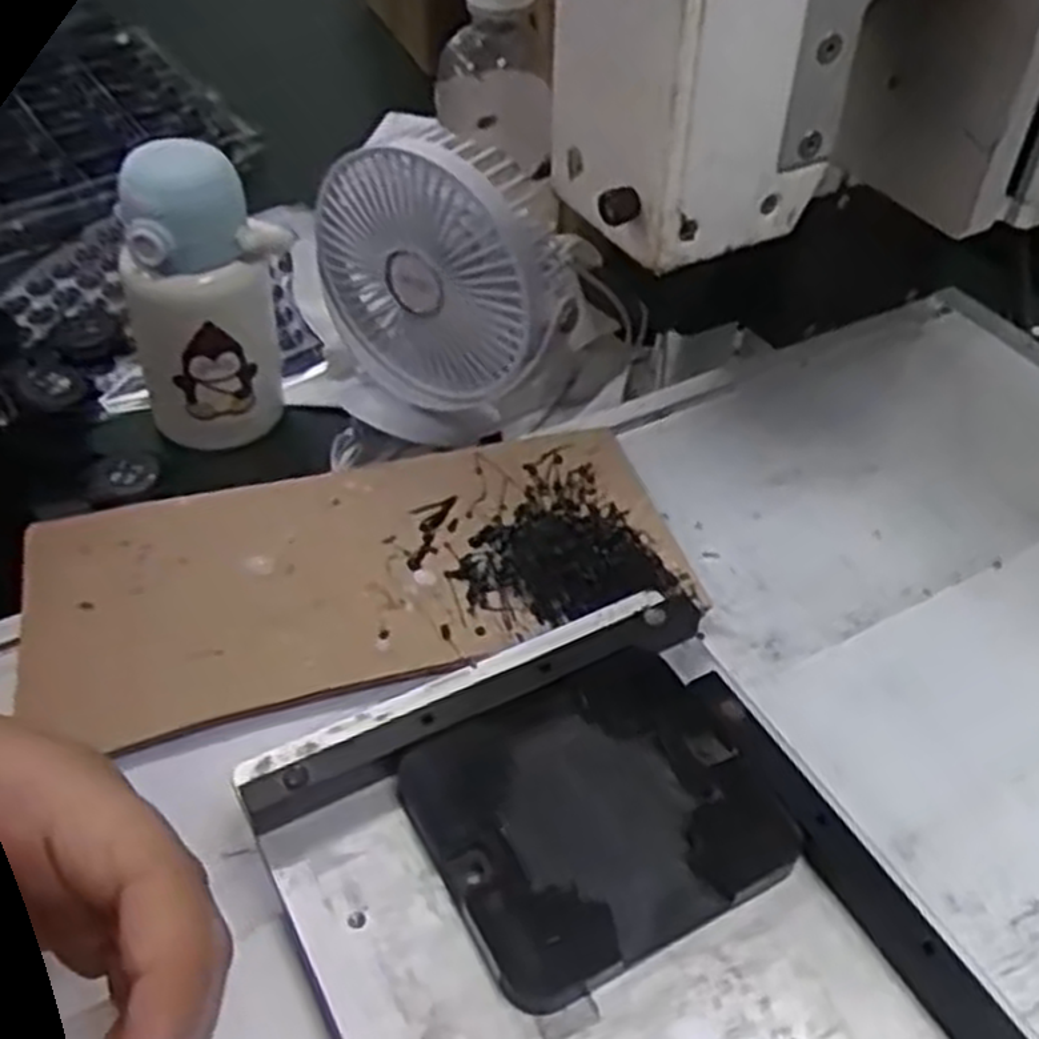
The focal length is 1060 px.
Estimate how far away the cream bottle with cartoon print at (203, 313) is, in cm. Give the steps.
Edge pixels: (199, 140), (199, 451)
True size ≈ 18.8 cm
Size in the image = 451 - 140 = 311 px
Distance = focal length * true size / size in the image = 1060 * 18.8 / 311 = 64.1 cm
